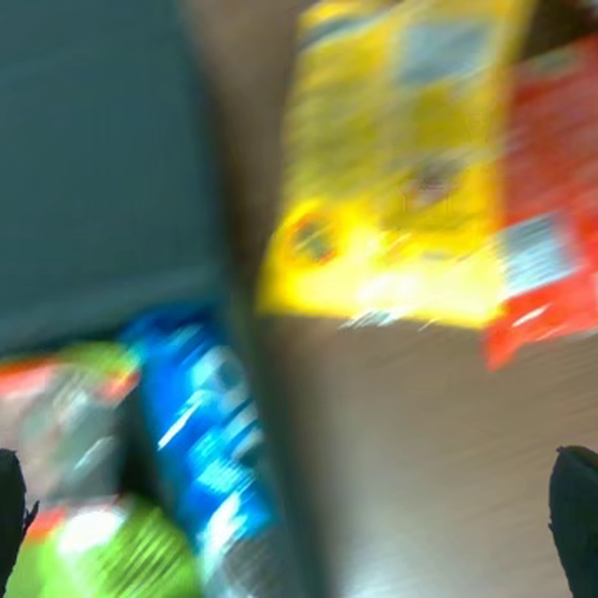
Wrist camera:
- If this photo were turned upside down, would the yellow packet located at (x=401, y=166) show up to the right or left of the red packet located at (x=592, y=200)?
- right
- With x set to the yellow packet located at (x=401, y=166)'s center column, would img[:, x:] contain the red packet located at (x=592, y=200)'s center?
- yes
